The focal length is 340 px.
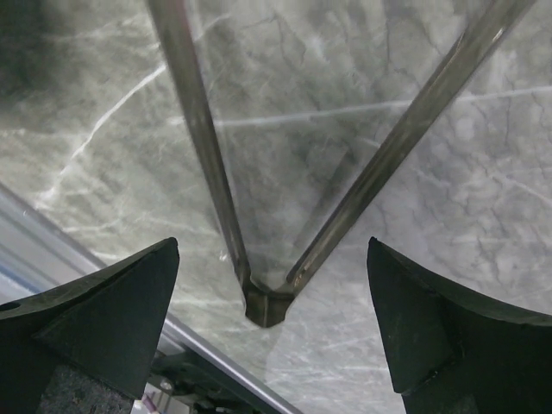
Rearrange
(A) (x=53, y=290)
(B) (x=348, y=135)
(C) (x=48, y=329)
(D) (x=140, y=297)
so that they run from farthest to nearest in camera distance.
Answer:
(B) (x=348, y=135) > (D) (x=140, y=297) > (A) (x=53, y=290) > (C) (x=48, y=329)

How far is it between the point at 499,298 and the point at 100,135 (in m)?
0.223

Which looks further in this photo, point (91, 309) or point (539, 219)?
point (539, 219)

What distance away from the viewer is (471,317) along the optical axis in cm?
6.8

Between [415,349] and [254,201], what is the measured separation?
94mm

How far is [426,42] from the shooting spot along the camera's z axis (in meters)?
0.109

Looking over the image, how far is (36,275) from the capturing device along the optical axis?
0.221 metres

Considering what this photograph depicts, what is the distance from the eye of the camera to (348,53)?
11.3 cm

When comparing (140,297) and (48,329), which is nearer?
(48,329)

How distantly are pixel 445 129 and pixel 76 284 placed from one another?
5.28 inches

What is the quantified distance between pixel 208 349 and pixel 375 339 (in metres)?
0.131

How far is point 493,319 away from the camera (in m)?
0.063

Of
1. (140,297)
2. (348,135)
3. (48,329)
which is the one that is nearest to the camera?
(48,329)

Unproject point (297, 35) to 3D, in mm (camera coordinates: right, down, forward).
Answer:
(5, -56, 112)

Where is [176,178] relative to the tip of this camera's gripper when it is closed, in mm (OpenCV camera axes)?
(-44, -31, 8)

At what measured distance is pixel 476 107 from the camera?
0.121 metres

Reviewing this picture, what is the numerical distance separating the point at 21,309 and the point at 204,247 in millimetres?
115

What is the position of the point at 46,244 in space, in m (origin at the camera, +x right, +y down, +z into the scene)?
(-0.141, 0.023, 0.200)

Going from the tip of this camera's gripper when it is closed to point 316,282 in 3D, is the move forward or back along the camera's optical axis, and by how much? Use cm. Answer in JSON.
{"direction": "forward", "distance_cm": 4.8}

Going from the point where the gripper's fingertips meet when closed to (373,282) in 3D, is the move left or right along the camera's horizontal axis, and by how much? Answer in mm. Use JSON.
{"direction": "right", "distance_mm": 42}

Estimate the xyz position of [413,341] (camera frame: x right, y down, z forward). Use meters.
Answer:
(0.037, 0.038, 0.094)

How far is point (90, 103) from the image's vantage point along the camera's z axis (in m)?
0.136

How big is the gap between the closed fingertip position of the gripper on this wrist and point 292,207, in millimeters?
24

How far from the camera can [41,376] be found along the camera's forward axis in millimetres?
68

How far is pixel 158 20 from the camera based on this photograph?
4.44 inches

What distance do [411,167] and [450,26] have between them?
2.11 inches

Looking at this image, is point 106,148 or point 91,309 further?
point 106,148
